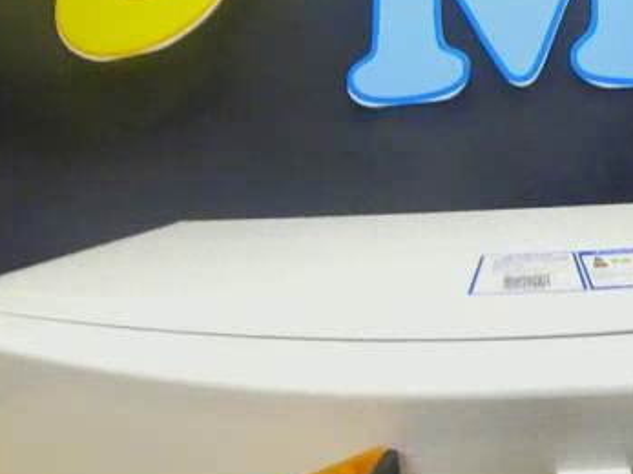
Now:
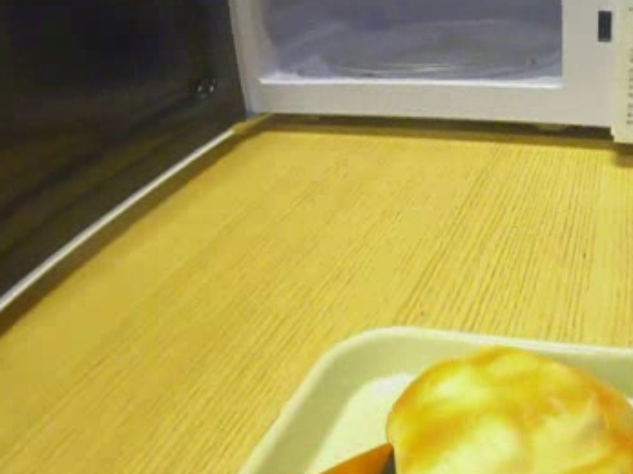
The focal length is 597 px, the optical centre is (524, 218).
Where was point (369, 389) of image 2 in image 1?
out of view
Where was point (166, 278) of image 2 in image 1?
out of view
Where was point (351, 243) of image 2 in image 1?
out of view
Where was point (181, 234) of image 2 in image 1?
out of view
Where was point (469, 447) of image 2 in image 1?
out of view
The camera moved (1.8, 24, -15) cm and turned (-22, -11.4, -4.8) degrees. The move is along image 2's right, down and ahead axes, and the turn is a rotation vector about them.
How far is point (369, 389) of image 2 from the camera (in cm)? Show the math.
In image 1: out of view, so can't triangulate
Depth by eye ≈ 20.9 cm
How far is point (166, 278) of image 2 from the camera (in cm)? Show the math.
In image 1: out of view, so can't triangulate
Depth by eye ≈ 28.9 cm
